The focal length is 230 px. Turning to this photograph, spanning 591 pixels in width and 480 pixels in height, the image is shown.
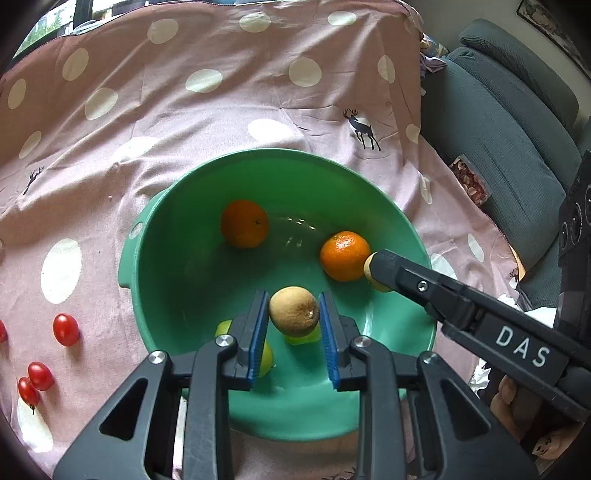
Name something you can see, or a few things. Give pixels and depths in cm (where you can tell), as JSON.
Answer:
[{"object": "cloth", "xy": [222, 121], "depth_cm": 29.4}, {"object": "brown round fruit", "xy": [293, 310], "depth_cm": 10.4}, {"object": "grey sofa", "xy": [510, 121]}, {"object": "green bowl", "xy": [177, 266], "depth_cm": 14.6}]

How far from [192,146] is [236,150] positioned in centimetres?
5.9

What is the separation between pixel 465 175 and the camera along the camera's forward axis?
405 mm

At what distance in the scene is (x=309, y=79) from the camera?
1.201 ft

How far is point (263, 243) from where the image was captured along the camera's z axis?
0.684ft

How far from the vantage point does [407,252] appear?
176 millimetres

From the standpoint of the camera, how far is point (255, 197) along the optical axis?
19.5 centimetres

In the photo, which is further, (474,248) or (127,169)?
(474,248)

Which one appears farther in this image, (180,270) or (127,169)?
(127,169)

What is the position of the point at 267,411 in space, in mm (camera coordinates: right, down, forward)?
(-18, 104, 110)

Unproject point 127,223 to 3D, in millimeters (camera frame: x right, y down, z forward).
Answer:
(-145, -15, 155)

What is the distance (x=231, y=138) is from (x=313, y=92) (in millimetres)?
216

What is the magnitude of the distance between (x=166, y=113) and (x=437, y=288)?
393mm

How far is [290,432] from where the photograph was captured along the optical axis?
0.257 feet

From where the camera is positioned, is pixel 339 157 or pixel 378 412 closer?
pixel 378 412

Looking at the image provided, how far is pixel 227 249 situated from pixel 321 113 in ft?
1.080

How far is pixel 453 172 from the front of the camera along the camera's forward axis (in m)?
0.427

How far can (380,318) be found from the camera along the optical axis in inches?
7.33
